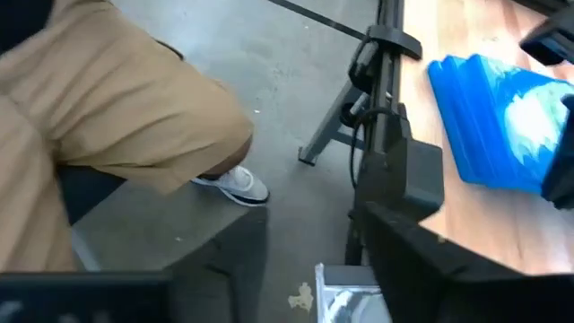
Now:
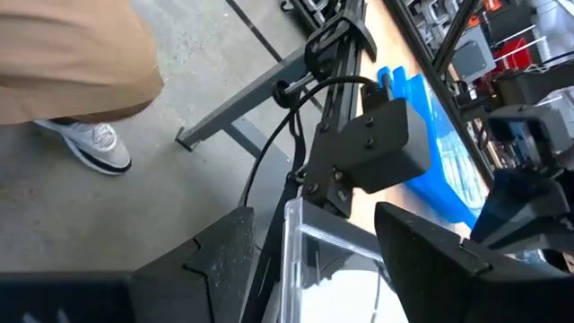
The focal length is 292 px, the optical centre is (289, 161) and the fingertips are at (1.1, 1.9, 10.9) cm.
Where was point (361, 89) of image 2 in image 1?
[385, 120]
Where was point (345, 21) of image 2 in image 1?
[373, 42]
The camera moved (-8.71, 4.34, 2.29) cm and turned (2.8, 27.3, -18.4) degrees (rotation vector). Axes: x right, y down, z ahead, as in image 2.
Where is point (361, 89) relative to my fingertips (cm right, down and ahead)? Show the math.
Match in image 1: (385, 120)
Lens distortion: small
With the camera's turn undone = (385, 120) rotated by (-2.8, -27.3, 18.4) degrees = (250, 145)
Parallax in x = 250 - 361 = -111 px
Pixels from centre = 250 - 289 = -39 px
Depth = (focal length * move right - pixels from centre * move ahead) / parallax = (292 * (-8.71) - (-39) * 2.29) / (-111) = (-2543.32 - (-89.31)) / (-111) = -2454.01 / (-111) = 22.1 cm
Right of the camera = (x - centre x) * depth / focal length = (361 - 289) * 22.1 / 292 = 5.4 cm
Down from the camera = (y - centre y) * depth / focal length = (89 - 161) * 22.1 / 292 = -5.4 cm
Offset = (right, down, depth) - fingertips = (5.4, -5.4, 22.1) - (1.1, 1.9, 10.9) = (4.3, -7.3, 11.2) cm
Is that point where the fingertips would close? no
